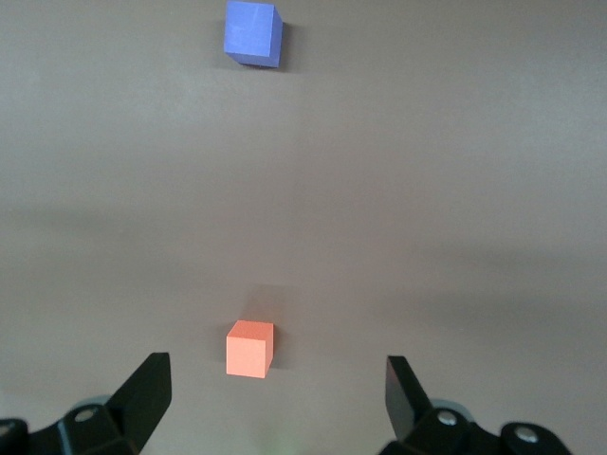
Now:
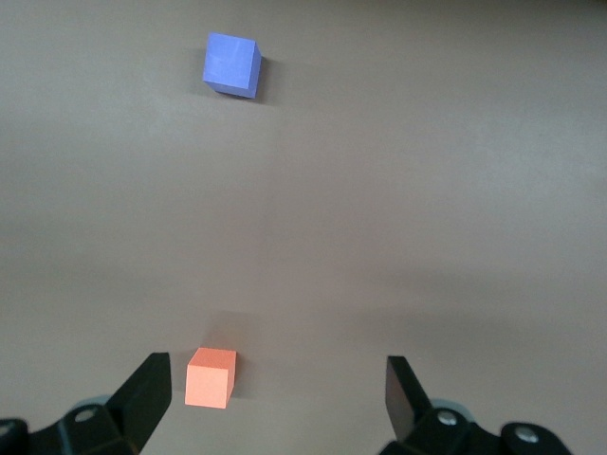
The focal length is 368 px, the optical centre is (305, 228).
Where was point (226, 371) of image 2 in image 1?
[263, 342]
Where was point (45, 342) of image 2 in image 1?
[98, 317]
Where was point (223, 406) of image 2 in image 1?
[262, 375]
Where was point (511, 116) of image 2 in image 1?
[561, 61]
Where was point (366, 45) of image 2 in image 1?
out of view
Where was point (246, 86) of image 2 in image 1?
[267, 54]
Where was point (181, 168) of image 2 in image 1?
[210, 144]
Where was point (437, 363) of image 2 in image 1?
[480, 334]
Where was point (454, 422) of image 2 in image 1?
on the gripper
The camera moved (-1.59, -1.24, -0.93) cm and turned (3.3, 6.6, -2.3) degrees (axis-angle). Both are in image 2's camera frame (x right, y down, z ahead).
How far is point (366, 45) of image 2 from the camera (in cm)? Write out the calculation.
Match in image 1: out of view, so can't triangulate
Depth ≈ 51.6 cm
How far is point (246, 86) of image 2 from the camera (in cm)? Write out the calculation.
Match in image 1: (267, 54)
Lens distortion: small
Without the rotation = (267, 54) rotated by (-3.3, -6.6, 2.3) degrees = (232, 74)
Parallax in x = 232 - 246 = -14 px
Pixels from centre = 232 - 305 = -73 px
Depth = (focal length × move right - pixels from centre × move ahead) / parallax = (368 × (-1.59) - (-73) × (-0.93)) / (-14) = (-585.12 - 67.89) / (-14) = -653.01 / (-14) = 46.6 cm
